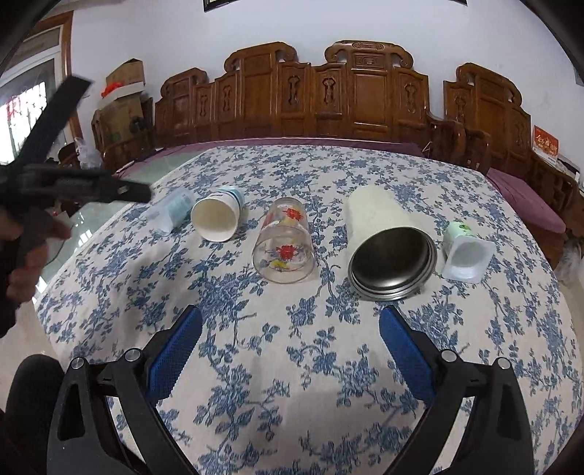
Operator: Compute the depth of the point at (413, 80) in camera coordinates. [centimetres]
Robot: Roughly 88.3 cm.
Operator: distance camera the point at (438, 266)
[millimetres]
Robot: Roughly 250 mm.
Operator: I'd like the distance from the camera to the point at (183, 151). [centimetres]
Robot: Roughly 136.0 cm.
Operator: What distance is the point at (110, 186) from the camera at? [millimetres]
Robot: Roughly 113 mm.
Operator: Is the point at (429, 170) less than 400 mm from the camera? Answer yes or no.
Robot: No.
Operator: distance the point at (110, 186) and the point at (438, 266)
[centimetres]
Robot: Roughly 35.3 cm.
